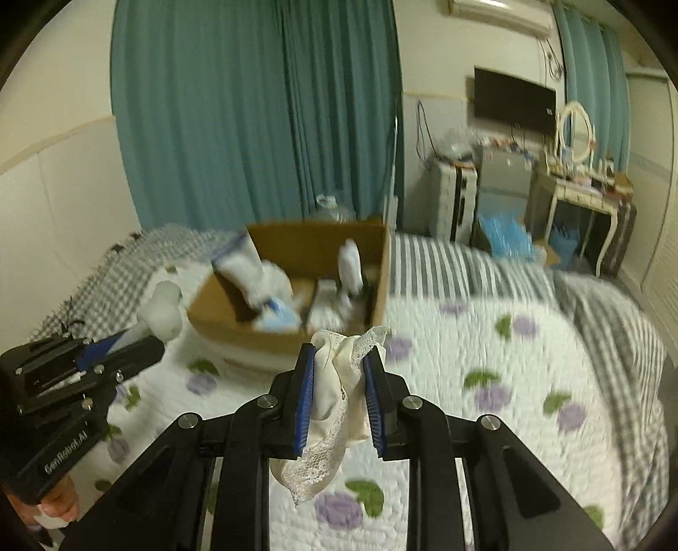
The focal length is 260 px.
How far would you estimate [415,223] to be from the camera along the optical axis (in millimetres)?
1934

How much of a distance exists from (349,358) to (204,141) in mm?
1262

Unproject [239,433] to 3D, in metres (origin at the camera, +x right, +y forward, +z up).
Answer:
(-0.028, 0.061, -0.042)

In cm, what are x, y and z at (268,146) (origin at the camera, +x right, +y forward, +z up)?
(-44.9, 146.1, 87.5)

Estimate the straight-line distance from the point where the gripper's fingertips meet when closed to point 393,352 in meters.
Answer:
0.19

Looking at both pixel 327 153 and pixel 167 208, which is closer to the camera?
pixel 167 208

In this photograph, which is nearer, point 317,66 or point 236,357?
point 236,357

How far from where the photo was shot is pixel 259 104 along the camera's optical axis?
1.27m

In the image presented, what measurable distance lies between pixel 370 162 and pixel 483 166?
85.2 centimetres

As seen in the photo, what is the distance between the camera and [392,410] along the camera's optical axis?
2.94 inches

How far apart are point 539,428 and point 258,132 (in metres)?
1.72

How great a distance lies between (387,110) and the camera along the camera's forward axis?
1.56m

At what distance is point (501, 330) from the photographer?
0.28m

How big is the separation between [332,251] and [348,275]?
9.3 centimetres

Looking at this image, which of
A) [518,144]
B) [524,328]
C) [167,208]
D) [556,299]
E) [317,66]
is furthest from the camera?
[317,66]

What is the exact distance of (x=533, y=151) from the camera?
130.6 centimetres

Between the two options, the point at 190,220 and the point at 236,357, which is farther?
the point at 190,220

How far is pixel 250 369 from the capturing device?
29.3 cm

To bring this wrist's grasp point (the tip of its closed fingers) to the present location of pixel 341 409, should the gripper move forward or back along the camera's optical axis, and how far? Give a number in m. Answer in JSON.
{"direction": "back", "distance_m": 0.029}

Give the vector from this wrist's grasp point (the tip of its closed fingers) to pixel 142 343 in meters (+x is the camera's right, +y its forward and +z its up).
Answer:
(-0.135, 0.008, -0.005)

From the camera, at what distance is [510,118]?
1.23 metres

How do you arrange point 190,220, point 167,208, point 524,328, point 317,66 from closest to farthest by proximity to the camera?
point 524,328 → point 167,208 → point 190,220 → point 317,66

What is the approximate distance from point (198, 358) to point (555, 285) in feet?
1.94

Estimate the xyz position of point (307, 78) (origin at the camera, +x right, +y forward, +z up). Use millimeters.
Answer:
(-231, 1475, 1514)

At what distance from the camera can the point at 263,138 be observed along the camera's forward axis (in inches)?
55.05

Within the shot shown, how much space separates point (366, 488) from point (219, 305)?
259 mm

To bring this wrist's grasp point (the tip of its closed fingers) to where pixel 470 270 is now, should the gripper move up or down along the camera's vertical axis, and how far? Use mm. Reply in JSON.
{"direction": "up", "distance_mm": 58}
